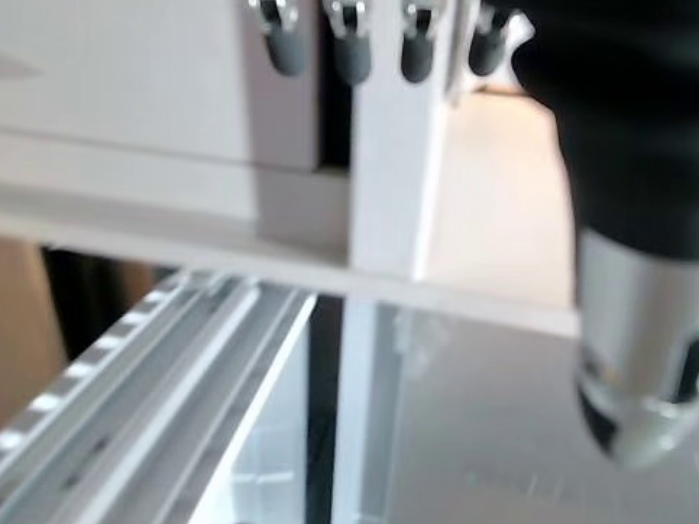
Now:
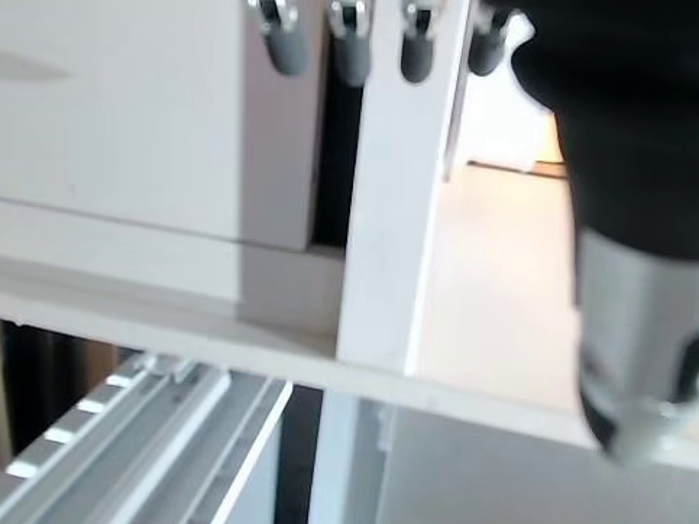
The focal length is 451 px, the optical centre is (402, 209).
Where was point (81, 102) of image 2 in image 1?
[80, 30]
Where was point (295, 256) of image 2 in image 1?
[306, 177]
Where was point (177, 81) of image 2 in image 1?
[172, 5]
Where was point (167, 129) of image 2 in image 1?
[168, 56]
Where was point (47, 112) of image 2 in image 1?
[48, 42]
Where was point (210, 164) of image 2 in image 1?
[215, 90]
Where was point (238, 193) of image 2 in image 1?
[245, 118]
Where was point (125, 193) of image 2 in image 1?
[137, 121]
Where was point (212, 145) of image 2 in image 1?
[214, 70]
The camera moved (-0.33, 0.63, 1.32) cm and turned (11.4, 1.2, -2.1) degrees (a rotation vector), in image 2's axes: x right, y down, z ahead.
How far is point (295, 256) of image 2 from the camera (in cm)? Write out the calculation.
Match in image 1: (306, 177)
Lens distortion: small
Corrected for the turn = (306, 177) rotated by (-11.4, -1.2, 2.1) degrees = (295, 263)
Parallax in y = 263 - 256 = 7 px, too small to triangulate
Depth ≈ 30.2 cm
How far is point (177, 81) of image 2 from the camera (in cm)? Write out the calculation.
Match in image 1: (172, 5)
Lens distortion: small
Corrected for the turn = (172, 5) rotated by (-11.4, -1.2, 2.1) degrees = (182, 96)
Parallax in y = 96 - 81 = 15 px
Pixels from centre = 96 - 209 = -113 px
Depth = (focal length * move down - pixels from centre * move ahead) / parallax = (451 * 0.63 - (-113) * 1.32) / 15 = (284.13 - (-149.16)) / 15 = 433.29 / 15 = 28.9 cm
